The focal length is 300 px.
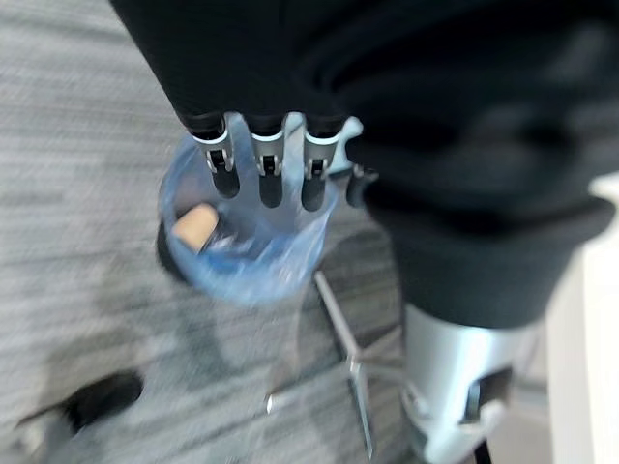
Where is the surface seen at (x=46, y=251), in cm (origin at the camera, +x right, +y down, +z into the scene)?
(-44.0, 0.4, 49.7)

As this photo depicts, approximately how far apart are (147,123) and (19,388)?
19.27 inches

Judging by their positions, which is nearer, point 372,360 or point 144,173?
point 144,173

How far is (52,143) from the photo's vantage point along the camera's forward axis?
1.704 ft

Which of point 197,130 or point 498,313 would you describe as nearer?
point 498,313

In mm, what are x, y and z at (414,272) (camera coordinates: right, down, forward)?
(22, 5, 67)

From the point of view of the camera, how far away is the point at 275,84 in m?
0.074

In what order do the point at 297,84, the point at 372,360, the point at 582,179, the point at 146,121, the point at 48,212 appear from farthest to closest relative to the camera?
the point at 372,360 → the point at 146,121 → the point at 48,212 → the point at 297,84 → the point at 582,179

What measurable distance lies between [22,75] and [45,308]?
1.306ft

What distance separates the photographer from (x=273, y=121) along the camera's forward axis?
13.2 cm

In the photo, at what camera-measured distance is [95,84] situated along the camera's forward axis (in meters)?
0.559

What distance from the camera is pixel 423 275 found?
0.066 meters

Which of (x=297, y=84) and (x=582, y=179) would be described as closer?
(x=582, y=179)

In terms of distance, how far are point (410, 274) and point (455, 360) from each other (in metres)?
0.022

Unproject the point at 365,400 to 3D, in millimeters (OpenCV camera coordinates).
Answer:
(121, 374, 750)

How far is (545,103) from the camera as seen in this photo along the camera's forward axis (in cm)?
4.2

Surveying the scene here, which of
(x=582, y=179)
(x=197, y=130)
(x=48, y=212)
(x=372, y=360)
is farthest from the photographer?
(x=372, y=360)

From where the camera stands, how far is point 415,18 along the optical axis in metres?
0.045

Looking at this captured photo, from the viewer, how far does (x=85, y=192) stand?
0.533 metres

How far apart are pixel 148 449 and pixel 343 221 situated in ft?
2.067

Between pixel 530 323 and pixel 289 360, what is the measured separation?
673 mm

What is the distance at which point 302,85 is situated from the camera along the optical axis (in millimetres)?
72

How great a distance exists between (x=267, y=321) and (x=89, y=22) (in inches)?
26.71
